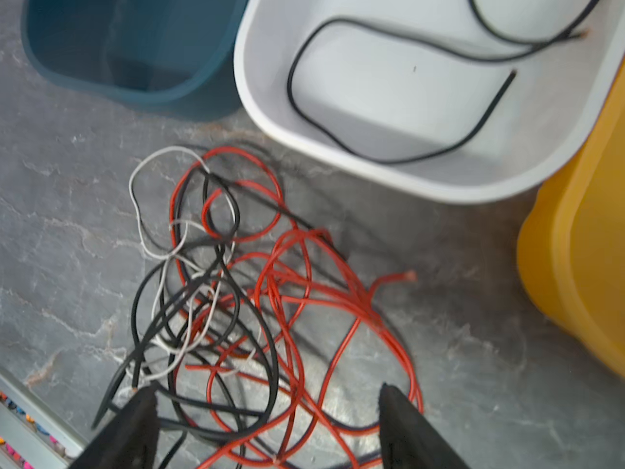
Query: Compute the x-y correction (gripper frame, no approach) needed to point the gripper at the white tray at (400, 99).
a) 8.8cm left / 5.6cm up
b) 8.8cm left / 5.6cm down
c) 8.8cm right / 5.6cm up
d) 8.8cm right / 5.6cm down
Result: c
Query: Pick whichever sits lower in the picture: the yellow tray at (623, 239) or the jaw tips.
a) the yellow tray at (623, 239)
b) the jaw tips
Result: b
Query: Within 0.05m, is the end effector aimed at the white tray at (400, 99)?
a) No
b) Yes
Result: a
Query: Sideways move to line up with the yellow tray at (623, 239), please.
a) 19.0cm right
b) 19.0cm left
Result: a
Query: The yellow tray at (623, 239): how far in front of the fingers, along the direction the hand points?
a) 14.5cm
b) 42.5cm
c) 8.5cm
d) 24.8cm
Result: c
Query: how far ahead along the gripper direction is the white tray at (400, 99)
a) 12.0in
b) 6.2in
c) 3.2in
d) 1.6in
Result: b
